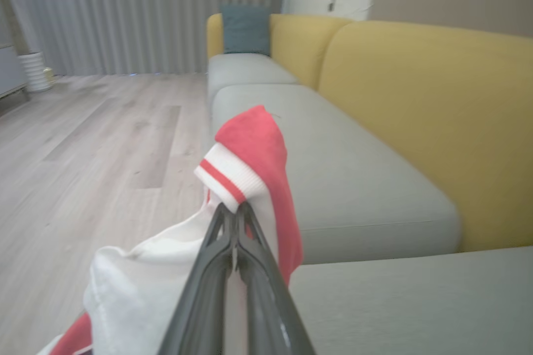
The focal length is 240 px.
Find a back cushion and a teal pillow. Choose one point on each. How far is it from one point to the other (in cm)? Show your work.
Back cushion: at (441, 87), depth ~ 63.3 cm
Teal pillow: at (246, 18), depth ~ 217.7 cm
Difference in the image plane ~ 135.6 cm
Depth difference = 217.7 - 63.3 = 154.4 cm
Total distance = sqrt(difference in the image plane**2 + depth difference**2) = sqrt(135.6**2 + 154.4**2) = 205.5 cm
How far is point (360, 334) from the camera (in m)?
0.292
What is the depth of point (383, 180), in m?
0.590
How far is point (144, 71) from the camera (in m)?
3.202
